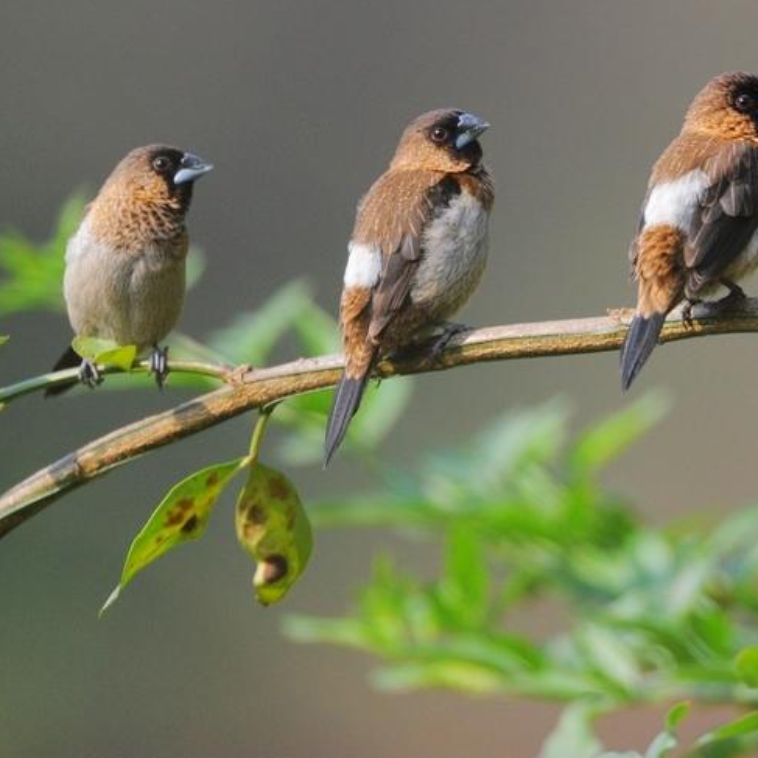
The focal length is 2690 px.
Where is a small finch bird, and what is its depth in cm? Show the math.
Pixel: (413, 251)
Endpoints: (329, 459), (466, 114)
Size in the image = sqrt((466 - 329)^2 + (459 - 114)^2) = 371 px
Real size: about 11.8 cm
Depth = focal length * real size / size in the image = 2690 * 11.8 / 371 = 85.6 cm
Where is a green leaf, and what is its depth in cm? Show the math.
Pixel: (175, 522)
Endpoints: (98, 614), (232, 459)
Size in the image = sqrt((232 - 98)^2 + (614 - 459)^2) = 205 px
Real size: about 5.2 cm
Depth = focal length * real size / size in the image = 2690 * 5.2 / 205 = 68.2 cm
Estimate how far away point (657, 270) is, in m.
0.824
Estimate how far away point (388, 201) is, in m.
0.885
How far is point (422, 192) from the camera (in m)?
0.888
